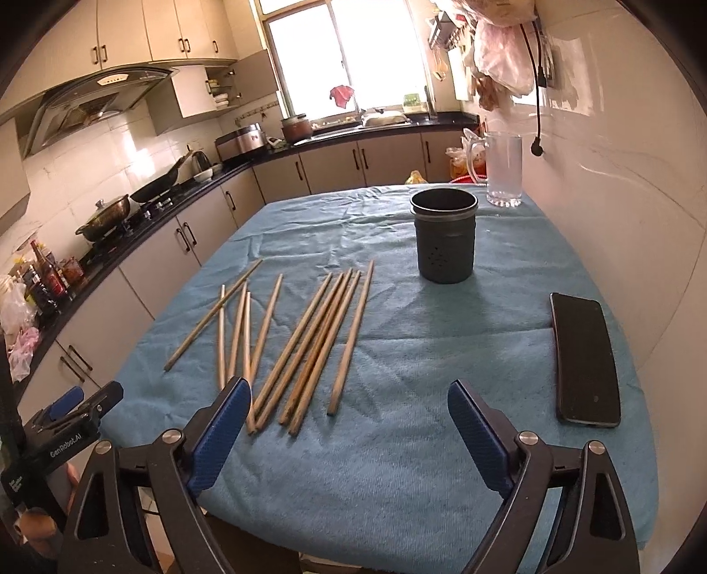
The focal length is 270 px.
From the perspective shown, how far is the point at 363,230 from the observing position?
0.474 metres

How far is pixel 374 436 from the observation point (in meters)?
0.199

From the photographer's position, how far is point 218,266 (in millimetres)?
498

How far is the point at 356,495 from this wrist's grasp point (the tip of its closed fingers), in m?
0.107

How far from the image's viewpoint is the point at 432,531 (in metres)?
0.130

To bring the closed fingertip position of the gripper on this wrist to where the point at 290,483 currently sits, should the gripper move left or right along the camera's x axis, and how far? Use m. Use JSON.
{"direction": "left", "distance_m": 0.046}

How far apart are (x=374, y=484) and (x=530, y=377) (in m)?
0.165

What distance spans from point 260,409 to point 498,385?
0.221m

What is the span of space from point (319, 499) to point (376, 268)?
297mm

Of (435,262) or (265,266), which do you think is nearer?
(435,262)

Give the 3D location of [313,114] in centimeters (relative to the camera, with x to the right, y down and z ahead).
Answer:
(-27.9, -153.7, 177.8)

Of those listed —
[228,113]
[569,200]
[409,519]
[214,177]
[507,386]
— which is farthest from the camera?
[228,113]

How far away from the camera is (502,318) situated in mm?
261

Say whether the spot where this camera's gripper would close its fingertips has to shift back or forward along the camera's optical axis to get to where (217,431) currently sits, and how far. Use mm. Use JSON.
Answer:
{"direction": "back", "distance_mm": 53}

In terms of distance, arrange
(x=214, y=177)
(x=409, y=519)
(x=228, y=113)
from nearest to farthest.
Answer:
1. (x=409, y=519)
2. (x=214, y=177)
3. (x=228, y=113)

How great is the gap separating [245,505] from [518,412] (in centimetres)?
23.7

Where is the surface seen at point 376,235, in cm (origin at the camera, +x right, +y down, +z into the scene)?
(4.9, -11.9, 45.2)

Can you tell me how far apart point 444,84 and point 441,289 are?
185.2 centimetres

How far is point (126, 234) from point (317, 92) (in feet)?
5.646

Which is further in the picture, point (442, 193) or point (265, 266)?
point (265, 266)

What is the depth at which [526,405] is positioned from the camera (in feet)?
0.601

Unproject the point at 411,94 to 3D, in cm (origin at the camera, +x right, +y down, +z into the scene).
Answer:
(45.6, -151.9, 147.4)

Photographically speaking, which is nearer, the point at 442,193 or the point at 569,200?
the point at 442,193

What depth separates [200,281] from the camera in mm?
468

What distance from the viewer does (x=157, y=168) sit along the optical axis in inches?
52.27

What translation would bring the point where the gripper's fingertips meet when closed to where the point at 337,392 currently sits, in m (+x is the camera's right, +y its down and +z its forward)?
(-0.010, 0.042, 0.104)

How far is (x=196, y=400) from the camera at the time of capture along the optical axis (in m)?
0.256
